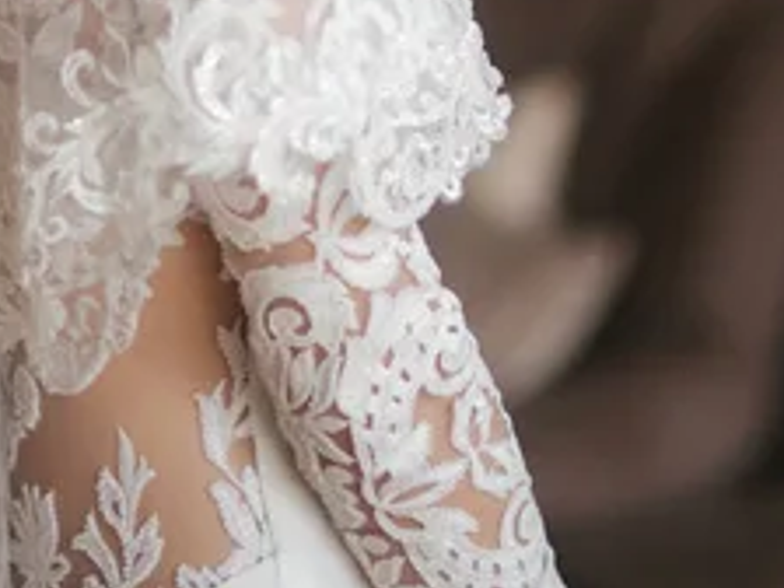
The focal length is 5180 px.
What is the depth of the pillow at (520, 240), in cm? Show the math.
Edges: (566, 74), (513, 406)
Real size: about 21.8 cm
Size in the image = sqrt((566 - 513)^2 + (406 - 74)^2) = 336 px
Depth = focal length * real size / size in the image = 5180 * 21.8 / 336 = 336.1 cm
